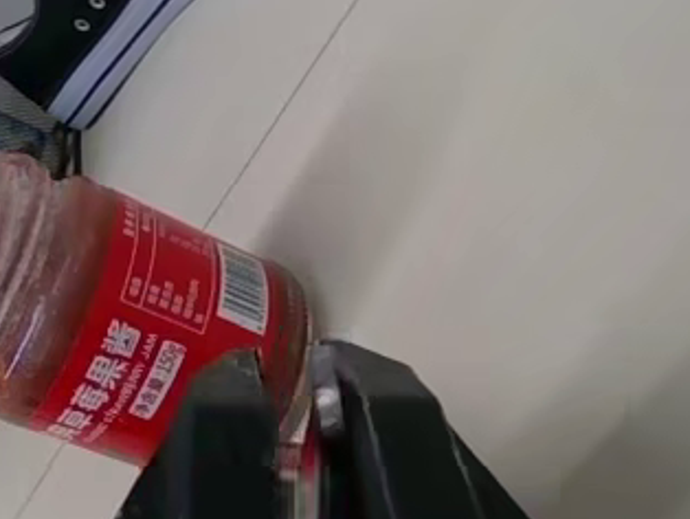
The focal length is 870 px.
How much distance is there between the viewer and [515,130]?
0.176m

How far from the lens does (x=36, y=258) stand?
0.550 feet

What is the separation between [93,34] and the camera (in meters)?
0.455

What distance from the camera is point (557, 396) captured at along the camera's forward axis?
13.3cm

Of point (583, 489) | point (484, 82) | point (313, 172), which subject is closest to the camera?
point (583, 489)

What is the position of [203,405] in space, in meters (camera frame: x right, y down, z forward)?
(-0.013, 0.013, 0.078)

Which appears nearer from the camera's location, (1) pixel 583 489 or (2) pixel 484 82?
(1) pixel 583 489

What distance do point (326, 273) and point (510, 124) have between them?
6.0 centimetres

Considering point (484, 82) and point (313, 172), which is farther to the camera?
point (313, 172)

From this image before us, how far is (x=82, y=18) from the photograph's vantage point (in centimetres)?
44.9

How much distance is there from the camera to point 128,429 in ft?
0.603

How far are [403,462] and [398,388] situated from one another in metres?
0.012

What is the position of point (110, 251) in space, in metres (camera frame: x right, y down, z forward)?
(-0.048, -0.002, 0.175)

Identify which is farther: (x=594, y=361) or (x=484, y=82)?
(x=484, y=82)

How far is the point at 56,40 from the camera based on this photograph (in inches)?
18.33

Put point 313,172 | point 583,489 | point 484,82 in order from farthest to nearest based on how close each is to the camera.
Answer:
point 313,172 > point 484,82 > point 583,489

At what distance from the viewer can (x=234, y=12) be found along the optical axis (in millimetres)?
373

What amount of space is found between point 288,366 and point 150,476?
120 millimetres

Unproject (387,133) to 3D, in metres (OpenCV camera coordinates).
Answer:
(0.010, -0.031, 0.218)

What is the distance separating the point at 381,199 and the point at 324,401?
0.125 m

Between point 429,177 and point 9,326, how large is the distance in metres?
0.095

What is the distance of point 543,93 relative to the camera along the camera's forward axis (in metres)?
0.174

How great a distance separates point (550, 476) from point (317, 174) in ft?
0.426
